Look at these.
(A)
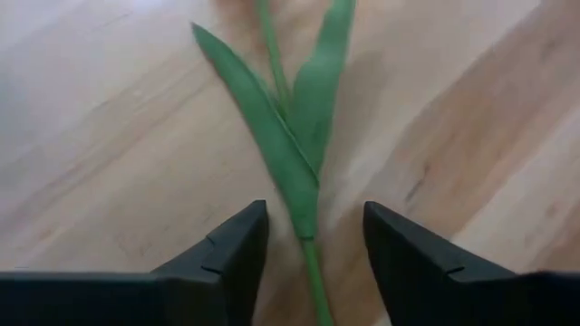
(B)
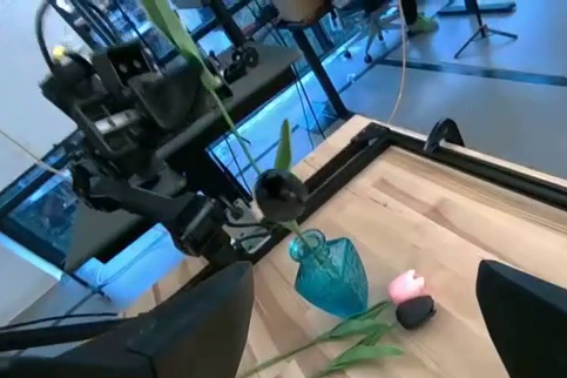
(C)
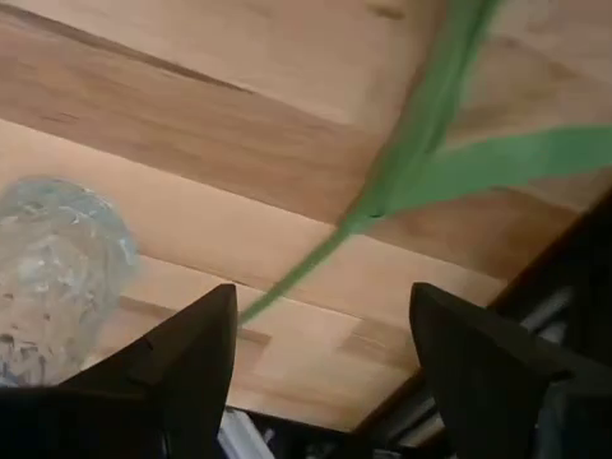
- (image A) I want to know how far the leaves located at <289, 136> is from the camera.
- 10.3 centimeters.
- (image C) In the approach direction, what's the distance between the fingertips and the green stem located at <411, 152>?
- 5.7 centimeters.
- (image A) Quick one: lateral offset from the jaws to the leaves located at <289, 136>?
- Left by 1.1 centimeters.
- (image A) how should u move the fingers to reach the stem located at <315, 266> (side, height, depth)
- Left by 0.2 centimeters, then down by 0.7 centimeters, then back by 1.9 centimeters.
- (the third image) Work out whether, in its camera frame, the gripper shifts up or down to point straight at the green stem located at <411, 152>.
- Up.
